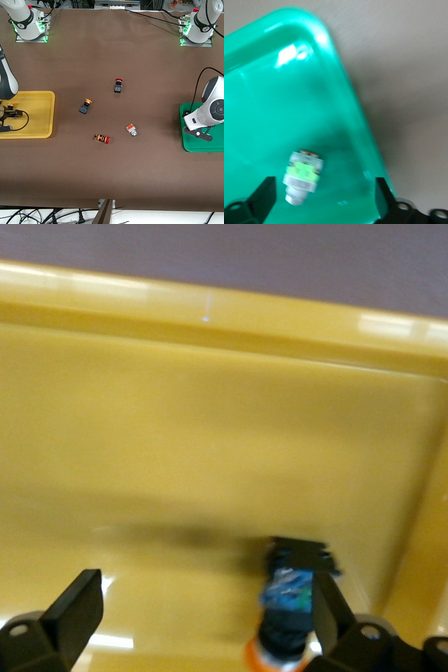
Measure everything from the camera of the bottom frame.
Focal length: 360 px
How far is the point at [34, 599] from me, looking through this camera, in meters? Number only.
0.212

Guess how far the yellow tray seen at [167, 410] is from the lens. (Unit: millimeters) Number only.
177

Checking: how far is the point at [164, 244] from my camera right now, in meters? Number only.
0.153

